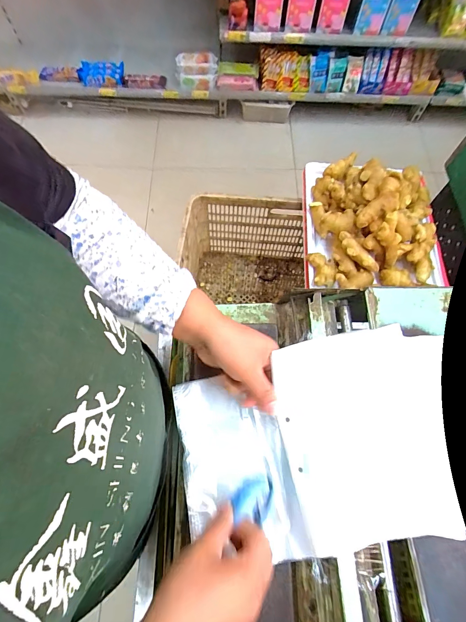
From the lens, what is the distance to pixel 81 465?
197 mm

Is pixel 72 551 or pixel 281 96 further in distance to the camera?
pixel 281 96

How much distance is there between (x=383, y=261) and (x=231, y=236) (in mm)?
511

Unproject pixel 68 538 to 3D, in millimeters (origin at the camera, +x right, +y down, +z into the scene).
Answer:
(-94, 130, 184)

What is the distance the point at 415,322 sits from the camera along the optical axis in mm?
449

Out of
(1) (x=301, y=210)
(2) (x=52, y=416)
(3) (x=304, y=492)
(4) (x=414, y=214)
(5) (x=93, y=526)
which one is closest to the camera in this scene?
(2) (x=52, y=416)

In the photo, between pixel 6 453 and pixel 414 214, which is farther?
pixel 414 214

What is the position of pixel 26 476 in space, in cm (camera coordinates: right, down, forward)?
(-10.4, 8.3, 16.1)

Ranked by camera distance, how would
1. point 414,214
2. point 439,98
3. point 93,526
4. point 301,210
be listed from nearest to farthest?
point 93,526 < point 414,214 < point 301,210 < point 439,98

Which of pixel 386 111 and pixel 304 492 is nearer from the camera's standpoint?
pixel 304 492

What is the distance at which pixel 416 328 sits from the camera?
0.444m

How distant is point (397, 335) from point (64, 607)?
420mm

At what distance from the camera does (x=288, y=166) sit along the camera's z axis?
186.5cm

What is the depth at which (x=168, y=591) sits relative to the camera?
0.815ft

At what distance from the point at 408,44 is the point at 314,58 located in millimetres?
395

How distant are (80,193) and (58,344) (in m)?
0.203

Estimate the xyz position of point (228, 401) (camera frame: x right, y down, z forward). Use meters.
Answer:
(-0.007, 0.123, 0.434)

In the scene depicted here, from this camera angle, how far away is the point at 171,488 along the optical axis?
0.427 meters

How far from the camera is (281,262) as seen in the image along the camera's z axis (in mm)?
1179

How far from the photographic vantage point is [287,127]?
6.072ft

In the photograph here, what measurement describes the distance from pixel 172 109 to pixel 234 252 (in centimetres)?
121.9

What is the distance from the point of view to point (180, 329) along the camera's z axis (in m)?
0.365

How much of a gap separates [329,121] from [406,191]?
1.308m
